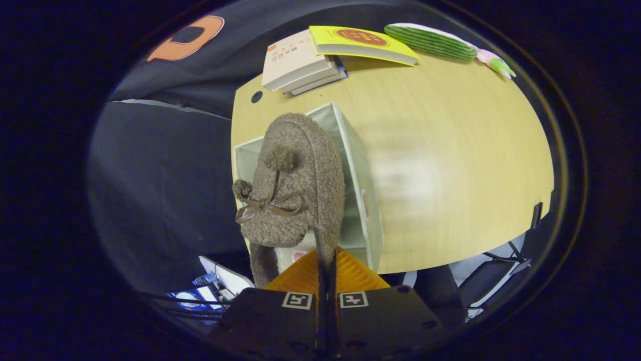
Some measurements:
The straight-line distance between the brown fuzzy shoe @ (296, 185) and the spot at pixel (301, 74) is 334 mm.
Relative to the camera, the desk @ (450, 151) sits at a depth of 258 mm.
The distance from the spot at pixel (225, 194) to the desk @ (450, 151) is 1067 mm.
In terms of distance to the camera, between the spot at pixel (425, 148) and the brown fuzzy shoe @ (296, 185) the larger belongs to the spot at pixel (425, 148).
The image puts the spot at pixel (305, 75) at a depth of 296 mm.
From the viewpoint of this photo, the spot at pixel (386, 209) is 322 mm away.
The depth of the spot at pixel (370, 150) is 332 mm.
